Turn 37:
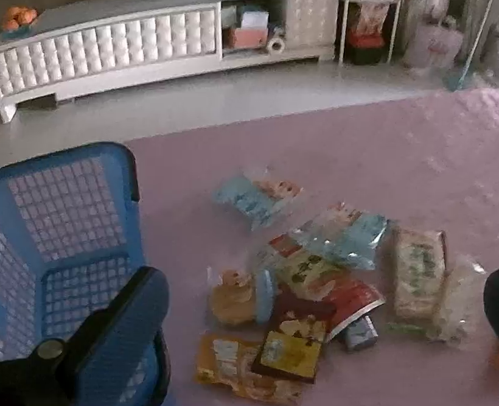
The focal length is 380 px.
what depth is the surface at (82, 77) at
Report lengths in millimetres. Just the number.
1444
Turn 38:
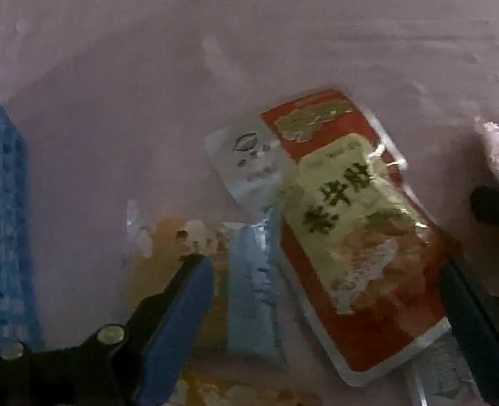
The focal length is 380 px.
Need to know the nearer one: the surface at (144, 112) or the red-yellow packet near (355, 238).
red-yellow packet near (355, 238)
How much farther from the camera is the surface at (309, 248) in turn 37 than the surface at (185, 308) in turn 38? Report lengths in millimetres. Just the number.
264
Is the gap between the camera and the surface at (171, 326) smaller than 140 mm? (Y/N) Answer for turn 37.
N.
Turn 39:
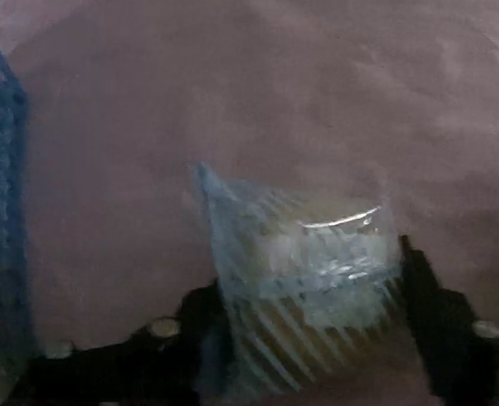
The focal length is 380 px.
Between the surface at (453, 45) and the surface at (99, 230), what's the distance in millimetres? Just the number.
173
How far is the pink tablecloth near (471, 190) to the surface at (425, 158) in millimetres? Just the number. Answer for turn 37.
84
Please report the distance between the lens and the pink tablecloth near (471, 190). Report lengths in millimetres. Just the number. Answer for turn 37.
427
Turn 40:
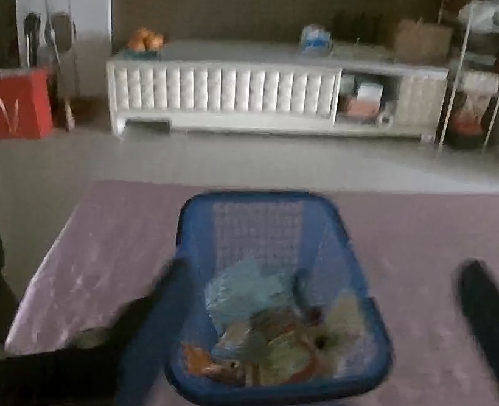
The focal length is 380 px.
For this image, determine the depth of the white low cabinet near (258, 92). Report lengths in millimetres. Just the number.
1633
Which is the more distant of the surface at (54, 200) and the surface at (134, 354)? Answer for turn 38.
surface at (54, 200)
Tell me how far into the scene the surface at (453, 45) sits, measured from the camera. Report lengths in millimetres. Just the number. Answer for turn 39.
143
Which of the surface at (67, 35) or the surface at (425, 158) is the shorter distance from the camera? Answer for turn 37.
surface at (425, 158)
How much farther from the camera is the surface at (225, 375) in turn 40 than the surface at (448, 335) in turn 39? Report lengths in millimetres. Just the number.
236
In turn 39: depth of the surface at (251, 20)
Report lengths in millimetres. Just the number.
156
